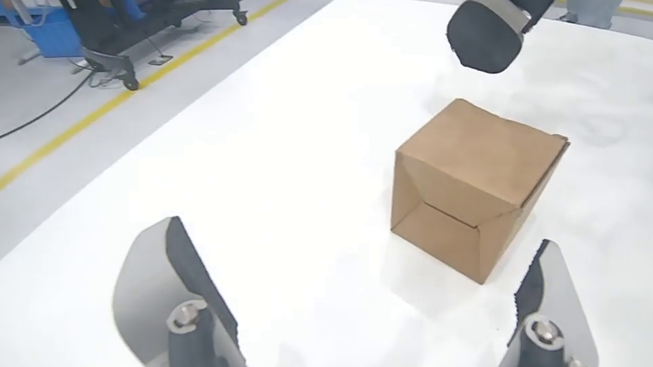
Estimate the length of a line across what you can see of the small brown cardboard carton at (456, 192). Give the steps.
Actual size ≈ 10.8 cm
Edges: (423, 250), (500, 117)
Apparent size = sqrt((500 - 423)^2 + (250 - 117)^2) = 154 px
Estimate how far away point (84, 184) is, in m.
1.19
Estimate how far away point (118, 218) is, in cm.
27.2
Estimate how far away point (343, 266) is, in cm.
24.2
